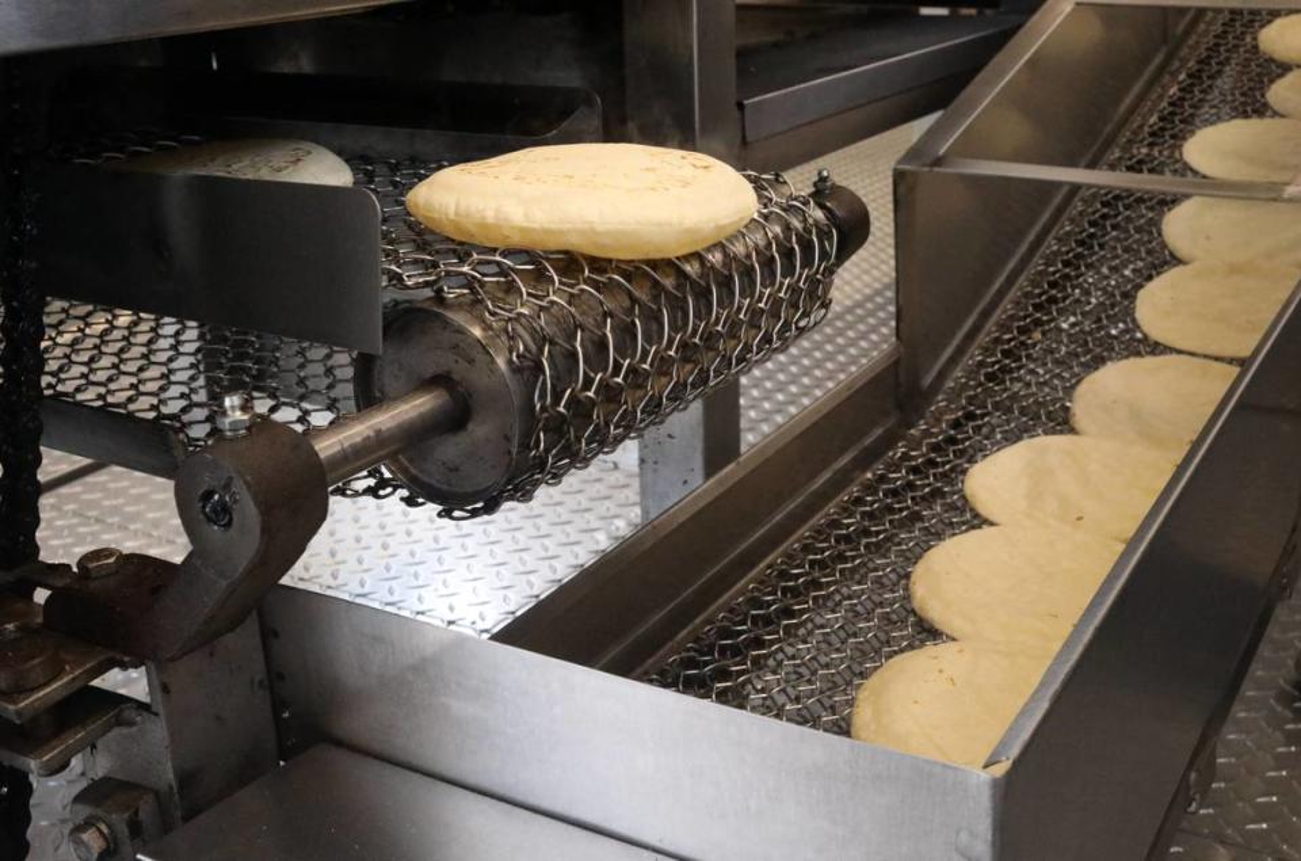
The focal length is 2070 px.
The longest side of the metal support arm near (x=236, y=528) is approximately 15.0 cm.
Looking through the camera, the metal support arm near (x=236, y=528) is about 67.7 cm away.
Edge to edge, the roller shaft near (x=388, y=429) spans 1.8 cm.
The object referred to as the tortilla on conveyor near (x=588, y=201) is roughly 14.0 cm long.
